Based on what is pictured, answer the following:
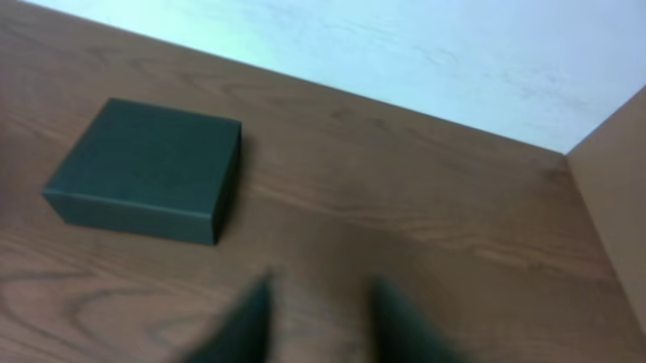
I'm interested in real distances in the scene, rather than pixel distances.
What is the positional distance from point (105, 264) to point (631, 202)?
84.3 cm

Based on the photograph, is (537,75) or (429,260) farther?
(537,75)

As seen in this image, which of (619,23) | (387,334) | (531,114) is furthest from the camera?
(531,114)

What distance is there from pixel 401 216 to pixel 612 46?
1.620 feet

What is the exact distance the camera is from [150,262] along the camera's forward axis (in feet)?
1.413

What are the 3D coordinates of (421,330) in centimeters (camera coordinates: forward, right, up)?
(6.3, 2.0, -2.9)

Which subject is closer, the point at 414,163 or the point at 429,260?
the point at 429,260

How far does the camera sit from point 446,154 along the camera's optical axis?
68.2 cm

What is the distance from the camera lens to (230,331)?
6.2cm

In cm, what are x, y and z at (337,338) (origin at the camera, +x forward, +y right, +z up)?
(41.5, 2.2, -20.2)

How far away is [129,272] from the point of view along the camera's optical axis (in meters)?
0.418

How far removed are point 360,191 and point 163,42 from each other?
56.5 centimetres

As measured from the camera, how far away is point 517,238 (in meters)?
0.575

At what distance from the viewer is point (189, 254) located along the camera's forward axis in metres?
0.448

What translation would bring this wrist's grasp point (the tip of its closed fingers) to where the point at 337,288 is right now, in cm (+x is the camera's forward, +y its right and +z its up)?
(36.3, 2.5, -11.7)

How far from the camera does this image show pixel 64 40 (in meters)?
0.678

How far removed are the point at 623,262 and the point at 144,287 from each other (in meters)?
0.756

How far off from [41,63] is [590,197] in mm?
1118

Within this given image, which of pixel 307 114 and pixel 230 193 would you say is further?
pixel 307 114

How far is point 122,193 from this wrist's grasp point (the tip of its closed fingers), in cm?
38.7

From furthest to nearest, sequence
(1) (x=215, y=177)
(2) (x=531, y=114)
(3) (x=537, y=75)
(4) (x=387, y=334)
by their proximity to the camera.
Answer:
(2) (x=531, y=114), (3) (x=537, y=75), (1) (x=215, y=177), (4) (x=387, y=334)

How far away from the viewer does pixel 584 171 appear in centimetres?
69.1

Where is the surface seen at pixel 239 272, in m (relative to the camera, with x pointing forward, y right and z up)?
(0.445, -0.109, -0.126)

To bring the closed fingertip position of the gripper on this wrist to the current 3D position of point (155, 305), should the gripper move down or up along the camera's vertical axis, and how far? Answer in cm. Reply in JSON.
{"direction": "down", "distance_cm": 11.9}

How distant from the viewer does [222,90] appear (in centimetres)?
67.3

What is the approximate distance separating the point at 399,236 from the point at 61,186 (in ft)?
1.533

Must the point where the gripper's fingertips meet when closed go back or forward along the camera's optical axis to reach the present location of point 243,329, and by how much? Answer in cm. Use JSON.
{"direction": "back", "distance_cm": 3.1}
